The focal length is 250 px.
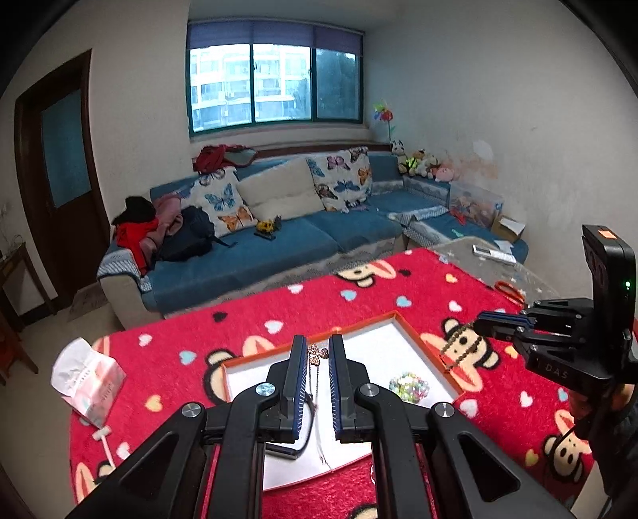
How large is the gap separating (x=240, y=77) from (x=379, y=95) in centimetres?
158.7

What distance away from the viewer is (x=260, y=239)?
142.9 cm

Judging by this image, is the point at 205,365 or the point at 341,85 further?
the point at 341,85

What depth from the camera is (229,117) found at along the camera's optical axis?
6.583 feet

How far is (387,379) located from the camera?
0.341 meters

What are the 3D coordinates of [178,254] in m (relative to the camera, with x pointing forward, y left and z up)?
(1.197, 0.780, 0.130)

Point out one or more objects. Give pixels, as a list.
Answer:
- pendant necklace (317,354)

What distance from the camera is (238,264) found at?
1210 mm

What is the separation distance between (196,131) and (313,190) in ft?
4.675

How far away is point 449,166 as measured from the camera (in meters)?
1.871

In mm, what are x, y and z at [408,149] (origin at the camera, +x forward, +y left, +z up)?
(2208, -942, 1342)

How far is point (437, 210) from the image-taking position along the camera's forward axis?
175.1 centimetres

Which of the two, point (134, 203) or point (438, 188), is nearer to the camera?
point (134, 203)

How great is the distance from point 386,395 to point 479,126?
2.317 metres

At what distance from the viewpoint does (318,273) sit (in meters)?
1.441

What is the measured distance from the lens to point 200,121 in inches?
74.19

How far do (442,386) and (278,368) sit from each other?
33.7 centimetres

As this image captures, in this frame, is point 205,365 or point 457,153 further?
point 457,153
